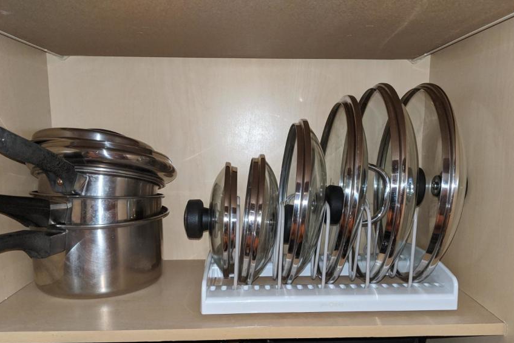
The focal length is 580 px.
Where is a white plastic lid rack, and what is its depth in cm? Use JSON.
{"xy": [326, 294], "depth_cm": 73.1}
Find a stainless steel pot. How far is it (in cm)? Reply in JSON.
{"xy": [105, 182], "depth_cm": 75.6}
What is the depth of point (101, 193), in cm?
75.5
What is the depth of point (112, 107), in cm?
94.2
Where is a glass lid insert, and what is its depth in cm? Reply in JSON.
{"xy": [399, 171], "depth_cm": 68.5}
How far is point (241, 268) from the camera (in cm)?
75.0
